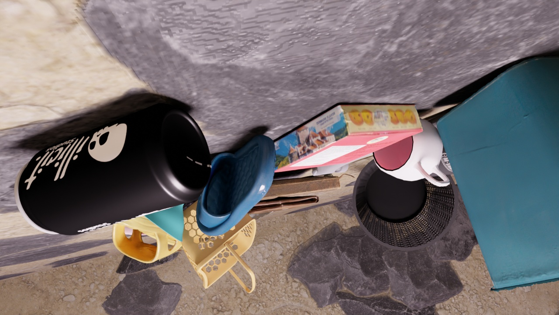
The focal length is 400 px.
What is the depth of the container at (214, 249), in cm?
72.1
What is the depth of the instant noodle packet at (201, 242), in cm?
90.7
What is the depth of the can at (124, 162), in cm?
33.3
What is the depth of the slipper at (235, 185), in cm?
51.5
